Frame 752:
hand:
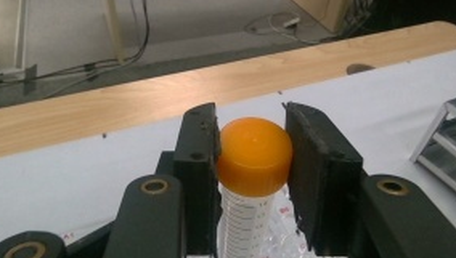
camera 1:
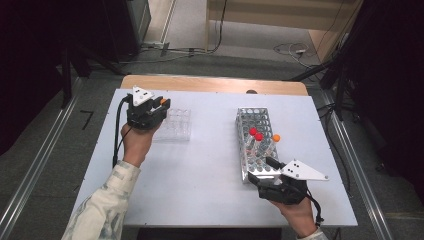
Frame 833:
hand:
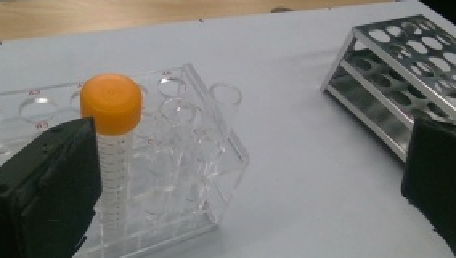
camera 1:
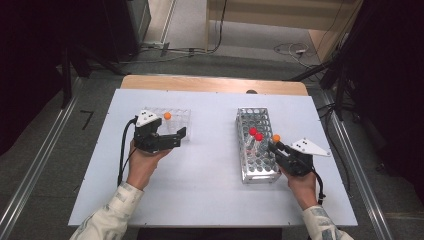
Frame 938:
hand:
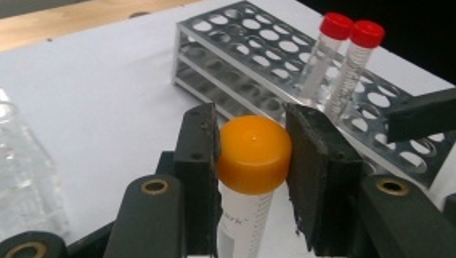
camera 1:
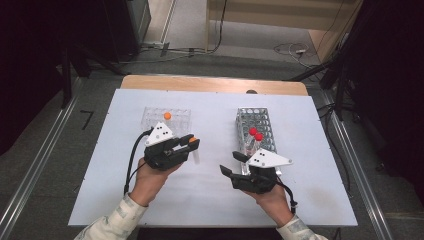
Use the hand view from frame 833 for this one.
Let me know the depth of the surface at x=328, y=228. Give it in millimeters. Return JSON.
{"value_mm": 247}

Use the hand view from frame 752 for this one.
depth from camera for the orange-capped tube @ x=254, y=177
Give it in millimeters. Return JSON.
{"value_mm": 92}

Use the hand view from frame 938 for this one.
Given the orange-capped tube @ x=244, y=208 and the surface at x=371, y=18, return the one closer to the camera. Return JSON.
{"value": "orange-capped tube @ x=244, y=208"}

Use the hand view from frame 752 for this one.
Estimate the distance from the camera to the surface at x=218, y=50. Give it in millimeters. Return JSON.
{"value_mm": 1702}

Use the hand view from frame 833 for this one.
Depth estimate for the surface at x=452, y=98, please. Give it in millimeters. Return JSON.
{"value_mm": 255}

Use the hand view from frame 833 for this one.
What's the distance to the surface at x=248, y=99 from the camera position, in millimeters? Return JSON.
{"value_mm": 318}

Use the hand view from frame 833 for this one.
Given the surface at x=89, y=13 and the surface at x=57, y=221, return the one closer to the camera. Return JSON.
{"value": "surface at x=57, y=221"}

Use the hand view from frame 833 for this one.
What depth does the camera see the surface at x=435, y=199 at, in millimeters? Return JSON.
{"value_mm": 87}

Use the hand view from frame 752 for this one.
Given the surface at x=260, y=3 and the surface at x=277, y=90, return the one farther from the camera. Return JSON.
{"value": "surface at x=260, y=3"}

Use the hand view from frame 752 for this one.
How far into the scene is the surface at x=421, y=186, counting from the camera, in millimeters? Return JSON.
{"value_mm": 320}

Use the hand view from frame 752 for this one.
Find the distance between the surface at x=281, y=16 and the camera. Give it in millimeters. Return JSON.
{"value_mm": 2007}

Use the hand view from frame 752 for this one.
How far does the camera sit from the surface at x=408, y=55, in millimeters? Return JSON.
{"value_mm": 520}

